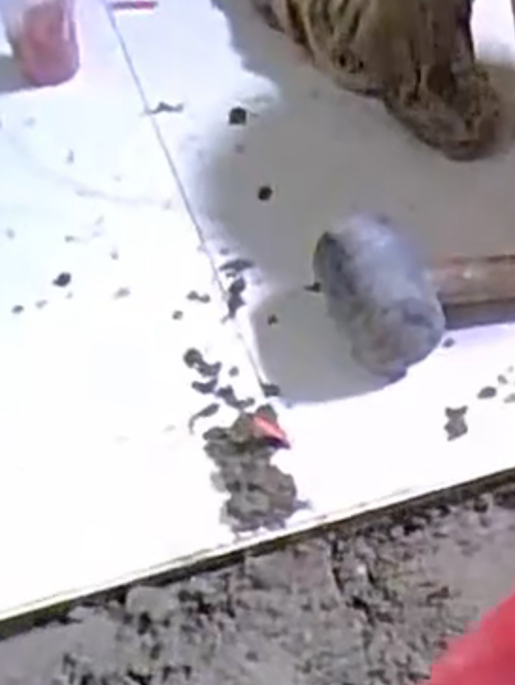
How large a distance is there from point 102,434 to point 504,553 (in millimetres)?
218

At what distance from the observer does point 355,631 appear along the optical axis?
21.74 inches

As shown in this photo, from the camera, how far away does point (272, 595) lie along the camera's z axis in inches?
22.28

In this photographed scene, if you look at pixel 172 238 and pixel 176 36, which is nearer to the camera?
pixel 172 238

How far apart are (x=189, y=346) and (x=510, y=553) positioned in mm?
215

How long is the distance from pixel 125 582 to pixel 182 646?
0.044 m

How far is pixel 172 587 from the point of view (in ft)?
1.853

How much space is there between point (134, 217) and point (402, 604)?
313 millimetres

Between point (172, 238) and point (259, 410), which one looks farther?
point (172, 238)

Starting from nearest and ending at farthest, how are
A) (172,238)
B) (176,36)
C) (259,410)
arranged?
1. (259,410)
2. (172,238)
3. (176,36)

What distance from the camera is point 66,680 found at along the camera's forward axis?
1.751 feet

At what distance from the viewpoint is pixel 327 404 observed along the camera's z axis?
2.074 ft

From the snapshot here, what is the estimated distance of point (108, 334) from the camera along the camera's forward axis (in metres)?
0.687

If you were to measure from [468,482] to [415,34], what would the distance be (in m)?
0.350

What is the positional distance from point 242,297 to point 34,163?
185 millimetres

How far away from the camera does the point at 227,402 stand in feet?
2.091

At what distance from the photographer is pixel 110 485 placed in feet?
1.984

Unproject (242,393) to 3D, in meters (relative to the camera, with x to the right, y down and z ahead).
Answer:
(-0.008, 0.028, 0.639)

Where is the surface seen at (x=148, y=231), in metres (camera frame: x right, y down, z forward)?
(-0.065, -0.066, 0.743)

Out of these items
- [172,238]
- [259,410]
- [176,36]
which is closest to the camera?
[259,410]

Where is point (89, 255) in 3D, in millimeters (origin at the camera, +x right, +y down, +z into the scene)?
(-99, -50, 729)

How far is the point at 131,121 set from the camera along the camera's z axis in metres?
0.828
